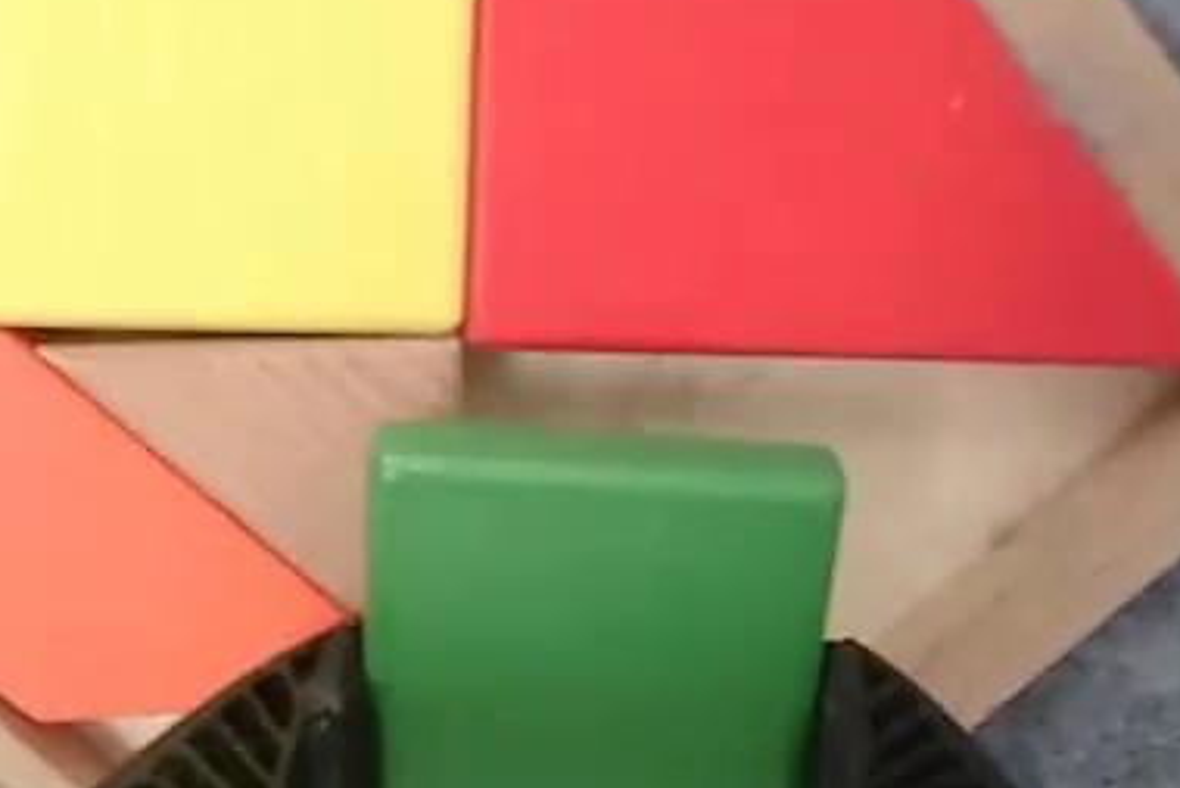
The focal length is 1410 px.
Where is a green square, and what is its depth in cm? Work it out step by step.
Pixel: (605, 621)
Edges: (362, 632), (822, 659)
Apparent span = √((822 − 362)² + (659 − 632)²) = 461 px
Actual span ≈ 3.6 cm
Depth = focal length × actual span / apparent span = 1410 × 3.6 / 461 = 11.0 cm
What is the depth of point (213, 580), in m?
0.123
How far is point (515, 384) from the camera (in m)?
0.129
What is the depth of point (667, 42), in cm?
11.3
